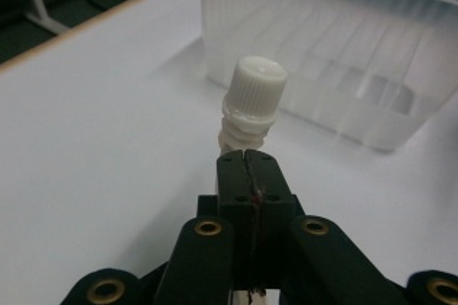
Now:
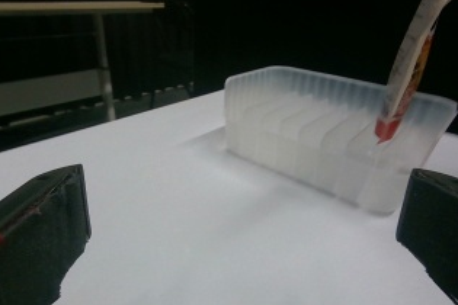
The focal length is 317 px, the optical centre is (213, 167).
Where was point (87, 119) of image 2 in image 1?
[9, 7]
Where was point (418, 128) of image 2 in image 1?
[427, 41]
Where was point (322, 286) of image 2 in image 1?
hidden
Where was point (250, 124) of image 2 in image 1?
[239, 51]
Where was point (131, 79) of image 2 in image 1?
out of view
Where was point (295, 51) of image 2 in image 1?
out of view
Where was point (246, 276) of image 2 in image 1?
hidden
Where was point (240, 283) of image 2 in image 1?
hidden
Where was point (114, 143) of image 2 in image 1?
[68, 80]
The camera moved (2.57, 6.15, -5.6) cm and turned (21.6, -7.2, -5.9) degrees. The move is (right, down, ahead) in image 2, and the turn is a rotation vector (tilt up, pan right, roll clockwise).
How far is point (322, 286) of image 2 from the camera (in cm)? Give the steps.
Match in image 1: hidden, so can't triangulate
Depth: about 23.5 cm
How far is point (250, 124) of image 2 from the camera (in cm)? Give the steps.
Match in image 1: (239, 51)
Lens distortion: small
Corrected for the turn = (239, 51) rotated by (-21.6, 7.2, 5.9) degrees = (283, 179)
Disparity in y = 179 - 124 = 55 px
Pixels from centre = 179 - 167 = 12 px
Depth = (focal length * move down - pixels from centre * move ahead) / disparity = (317 * 6.15 - 12 * (-5.6)) / 55 = (1949.55 - (-67.2)) / 55 = 2016.75 / 55 = 36.7 cm
